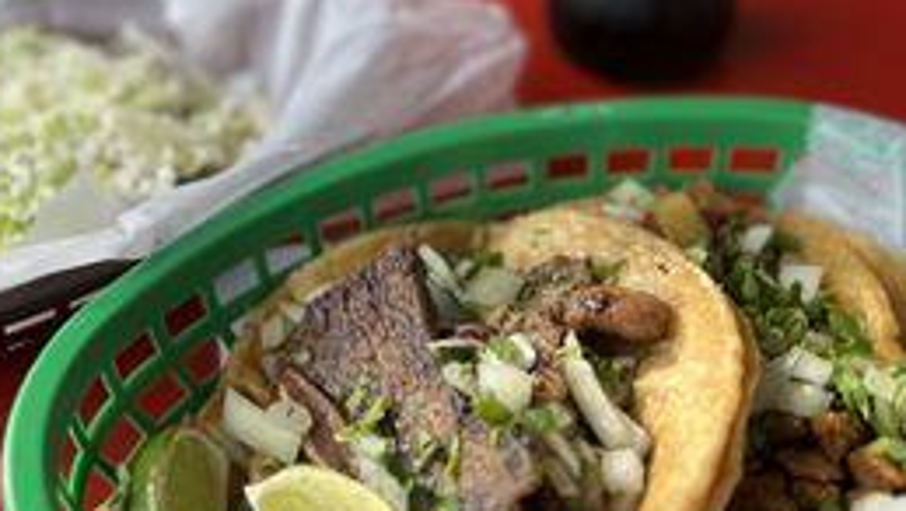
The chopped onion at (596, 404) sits 530 mm from the camera.
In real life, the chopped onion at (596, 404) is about 25 mm long.
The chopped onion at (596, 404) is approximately 7 mm in width.
